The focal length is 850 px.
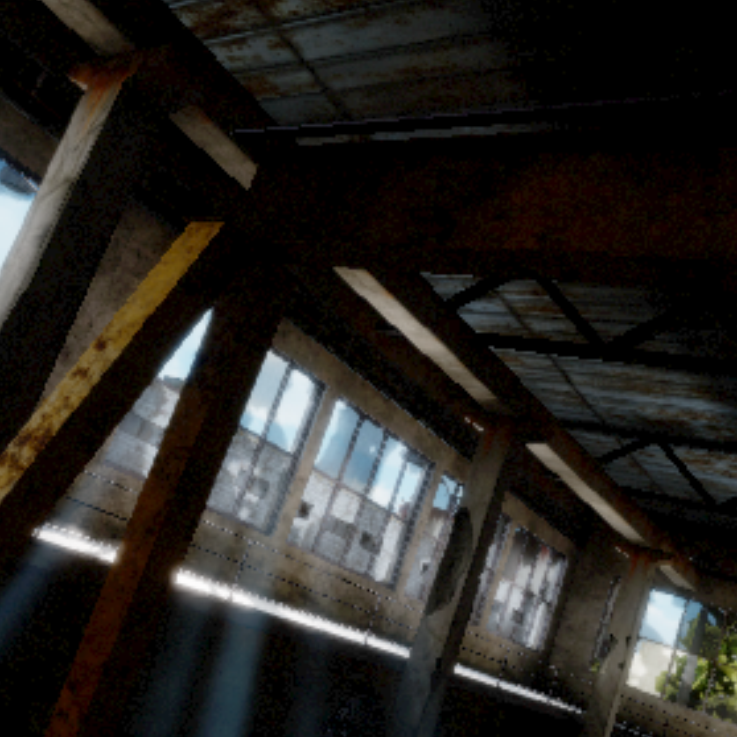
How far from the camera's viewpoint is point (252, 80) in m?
9.61

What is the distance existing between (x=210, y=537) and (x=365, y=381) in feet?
13.6

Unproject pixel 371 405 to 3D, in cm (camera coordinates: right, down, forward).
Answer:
(-3, 66, 1497)

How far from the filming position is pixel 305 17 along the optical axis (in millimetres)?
8302

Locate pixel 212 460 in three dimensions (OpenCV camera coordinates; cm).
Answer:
(-108, 63, 566)

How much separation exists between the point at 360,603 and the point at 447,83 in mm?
9967

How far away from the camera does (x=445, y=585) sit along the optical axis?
12179 millimetres

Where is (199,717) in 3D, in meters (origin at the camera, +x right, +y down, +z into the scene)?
(-2.57, 5.23, 12.37)

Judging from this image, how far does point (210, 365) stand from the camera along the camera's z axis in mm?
5560

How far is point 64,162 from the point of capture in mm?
6273

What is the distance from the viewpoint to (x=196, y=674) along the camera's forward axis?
12205mm

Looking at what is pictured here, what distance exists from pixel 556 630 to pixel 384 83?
18.3 meters

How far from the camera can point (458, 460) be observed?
1780cm

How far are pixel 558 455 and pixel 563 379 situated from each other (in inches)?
89.5

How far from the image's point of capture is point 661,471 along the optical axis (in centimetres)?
1963

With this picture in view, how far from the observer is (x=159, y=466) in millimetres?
5616

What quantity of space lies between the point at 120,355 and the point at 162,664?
8.13m

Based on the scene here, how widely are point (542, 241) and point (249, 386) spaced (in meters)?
2.27
